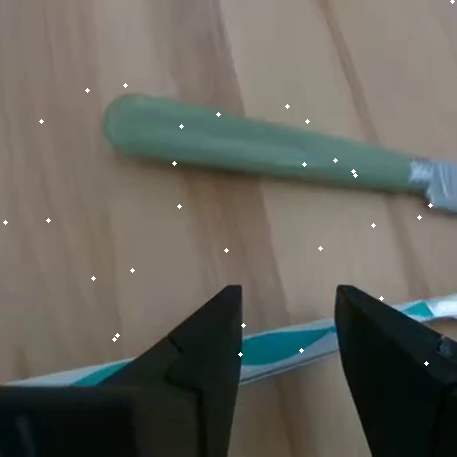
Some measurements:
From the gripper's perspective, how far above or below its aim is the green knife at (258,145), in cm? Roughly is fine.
Up by 4 cm
